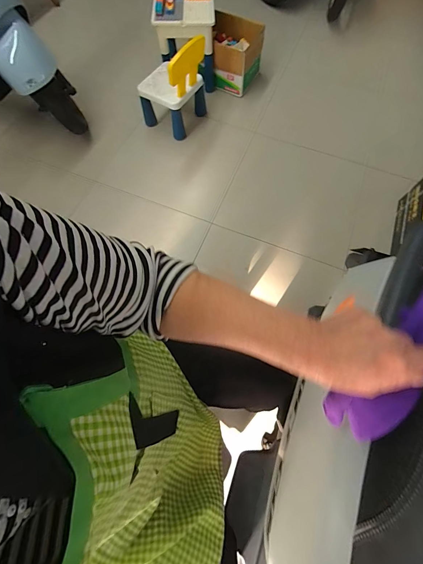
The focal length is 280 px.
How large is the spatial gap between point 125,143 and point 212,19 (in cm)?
76.3

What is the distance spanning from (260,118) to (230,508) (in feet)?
5.281

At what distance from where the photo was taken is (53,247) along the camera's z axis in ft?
0.666

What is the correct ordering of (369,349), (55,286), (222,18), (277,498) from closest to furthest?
(55,286) → (369,349) → (277,498) → (222,18)

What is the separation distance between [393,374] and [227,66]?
1.693 m

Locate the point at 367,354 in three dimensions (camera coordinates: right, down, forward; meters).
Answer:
(0.142, 0.061, 0.258)

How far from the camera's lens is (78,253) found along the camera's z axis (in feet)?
0.758

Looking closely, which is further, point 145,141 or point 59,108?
point 145,141

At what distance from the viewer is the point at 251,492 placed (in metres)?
0.652

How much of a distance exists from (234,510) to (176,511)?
15.5cm

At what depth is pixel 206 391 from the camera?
1.876 ft

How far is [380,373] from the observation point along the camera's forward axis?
9.98 inches

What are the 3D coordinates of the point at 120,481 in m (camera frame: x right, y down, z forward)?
(-0.072, 0.156, 0.265)

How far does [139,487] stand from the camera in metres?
0.450

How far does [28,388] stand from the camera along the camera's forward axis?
0.192 meters

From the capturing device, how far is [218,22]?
4.477ft

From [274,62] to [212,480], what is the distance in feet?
7.018

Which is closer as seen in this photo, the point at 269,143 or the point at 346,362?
the point at 346,362

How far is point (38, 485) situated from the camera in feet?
0.651

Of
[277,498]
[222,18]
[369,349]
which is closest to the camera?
[369,349]

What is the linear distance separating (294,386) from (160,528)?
1.030ft

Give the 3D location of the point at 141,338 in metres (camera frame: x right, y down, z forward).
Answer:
(-0.105, 0.079, 0.465)

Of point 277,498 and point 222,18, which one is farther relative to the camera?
point 222,18
